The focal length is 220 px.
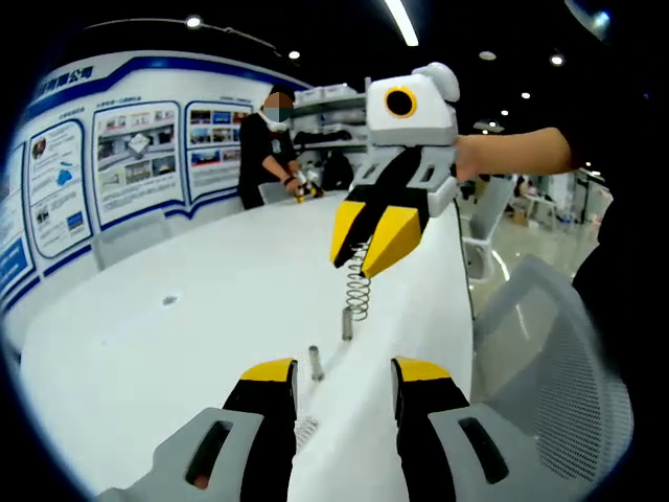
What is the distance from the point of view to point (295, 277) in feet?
1.67

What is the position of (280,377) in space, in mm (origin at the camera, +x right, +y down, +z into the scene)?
(-26, 52, 83)

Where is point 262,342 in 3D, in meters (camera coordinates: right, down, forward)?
(-0.122, 0.136, 0.318)

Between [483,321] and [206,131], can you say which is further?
[206,131]

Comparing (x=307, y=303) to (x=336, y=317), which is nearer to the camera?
(x=336, y=317)

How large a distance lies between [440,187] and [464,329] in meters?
0.30

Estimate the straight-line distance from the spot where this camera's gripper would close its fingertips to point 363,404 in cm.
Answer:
16.2

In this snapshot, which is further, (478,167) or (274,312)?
(274,312)

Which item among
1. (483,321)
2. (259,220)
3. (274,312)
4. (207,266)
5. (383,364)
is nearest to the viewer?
(383,364)

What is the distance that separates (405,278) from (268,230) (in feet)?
1.94

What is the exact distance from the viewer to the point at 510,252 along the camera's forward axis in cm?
215.7

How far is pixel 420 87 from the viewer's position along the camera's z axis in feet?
0.41

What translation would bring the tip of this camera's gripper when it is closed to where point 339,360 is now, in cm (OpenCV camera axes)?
(-0.5, 8.9, 17.5)

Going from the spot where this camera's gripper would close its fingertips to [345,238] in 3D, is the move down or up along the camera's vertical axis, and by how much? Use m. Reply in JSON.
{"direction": "up", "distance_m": 0.070}

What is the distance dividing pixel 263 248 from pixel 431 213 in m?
0.62

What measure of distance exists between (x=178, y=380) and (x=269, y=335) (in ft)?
0.57

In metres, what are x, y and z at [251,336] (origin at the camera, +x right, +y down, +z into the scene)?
(-0.146, 0.132, 0.329)

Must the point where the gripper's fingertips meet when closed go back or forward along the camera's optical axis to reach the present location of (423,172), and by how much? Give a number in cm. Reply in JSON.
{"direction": "forward", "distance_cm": 3.3}

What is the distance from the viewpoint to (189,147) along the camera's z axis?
165.8 cm

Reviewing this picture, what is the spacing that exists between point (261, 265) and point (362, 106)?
8.439ft

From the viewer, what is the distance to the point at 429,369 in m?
0.08

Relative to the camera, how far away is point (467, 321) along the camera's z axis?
1.130ft

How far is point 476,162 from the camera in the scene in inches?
8.12

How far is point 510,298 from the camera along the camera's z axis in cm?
27.5

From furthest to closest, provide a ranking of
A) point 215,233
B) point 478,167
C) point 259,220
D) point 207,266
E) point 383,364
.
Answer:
point 259,220 > point 215,233 > point 207,266 > point 383,364 > point 478,167

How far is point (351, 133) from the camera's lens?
223.6cm

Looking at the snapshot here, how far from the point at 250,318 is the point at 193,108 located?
2.39m
